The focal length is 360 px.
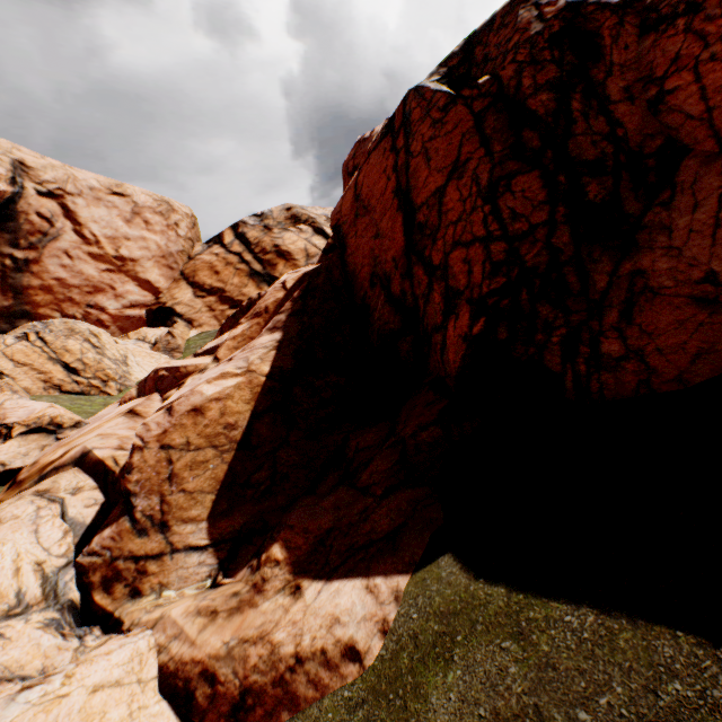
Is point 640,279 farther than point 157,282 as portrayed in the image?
No

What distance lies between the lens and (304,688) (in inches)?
247

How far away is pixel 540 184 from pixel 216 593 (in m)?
12.8

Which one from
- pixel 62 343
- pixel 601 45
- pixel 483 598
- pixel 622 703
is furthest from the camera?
pixel 62 343

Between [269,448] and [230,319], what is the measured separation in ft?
40.1

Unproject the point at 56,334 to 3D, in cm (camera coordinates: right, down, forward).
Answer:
(-1915, -167, 2273)

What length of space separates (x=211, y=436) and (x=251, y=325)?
8145 mm

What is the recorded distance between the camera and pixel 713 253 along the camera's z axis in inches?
302

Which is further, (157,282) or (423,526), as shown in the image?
(157,282)

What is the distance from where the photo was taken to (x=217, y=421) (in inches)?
448

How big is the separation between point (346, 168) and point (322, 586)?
18478mm

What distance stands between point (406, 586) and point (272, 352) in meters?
8.91

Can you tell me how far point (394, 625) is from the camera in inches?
251

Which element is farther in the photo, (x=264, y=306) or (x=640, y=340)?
(x=264, y=306)

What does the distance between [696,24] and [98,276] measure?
131 feet

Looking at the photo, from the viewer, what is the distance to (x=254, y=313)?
1886cm

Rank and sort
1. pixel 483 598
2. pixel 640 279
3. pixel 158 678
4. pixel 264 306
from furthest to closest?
pixel 264 306
pixel 640 279
pixel 158 678
pixel 483 598

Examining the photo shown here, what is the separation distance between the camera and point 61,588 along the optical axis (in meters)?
9.10

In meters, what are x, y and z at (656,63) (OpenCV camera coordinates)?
(7.16, -7.22, 8.77)

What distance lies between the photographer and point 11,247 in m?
29.1

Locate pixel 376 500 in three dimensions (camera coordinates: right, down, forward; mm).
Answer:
(354, 3235, 8383)

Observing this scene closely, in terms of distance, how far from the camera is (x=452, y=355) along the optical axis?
10.0 metres

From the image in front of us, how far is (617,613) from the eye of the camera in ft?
15.6
